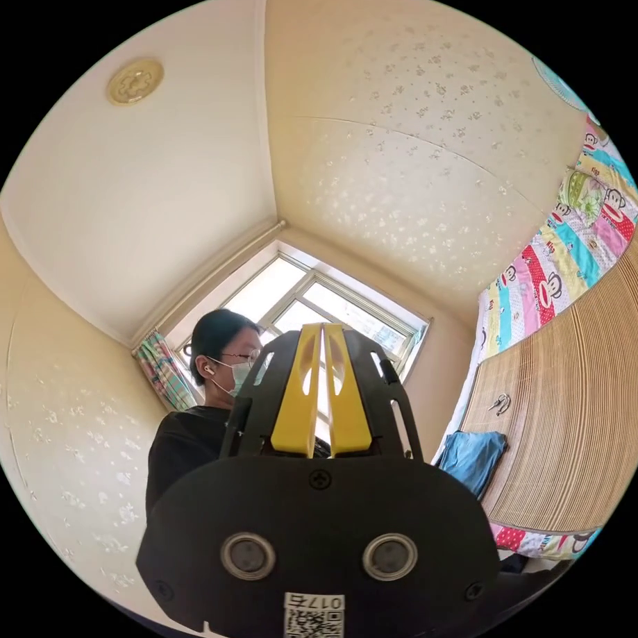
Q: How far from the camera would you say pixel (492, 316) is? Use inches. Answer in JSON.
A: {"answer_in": 43.7}
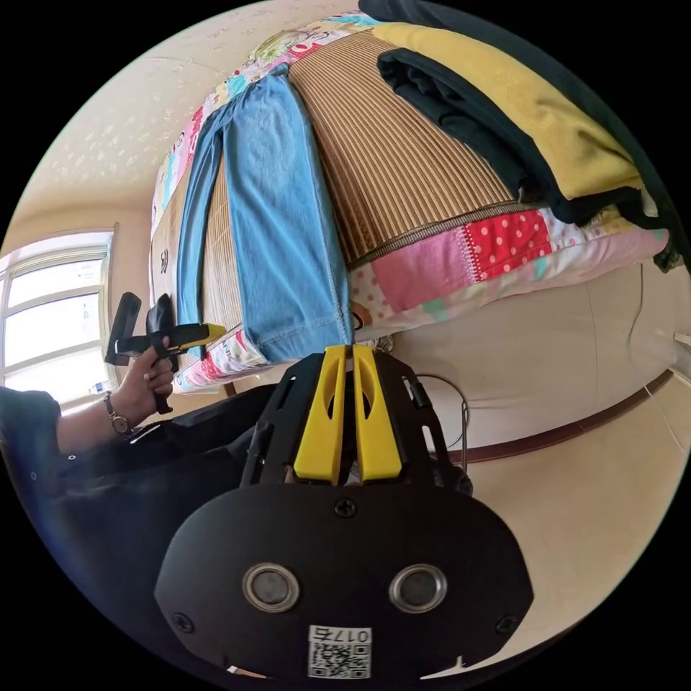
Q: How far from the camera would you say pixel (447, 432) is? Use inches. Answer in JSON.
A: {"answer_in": 33.8}
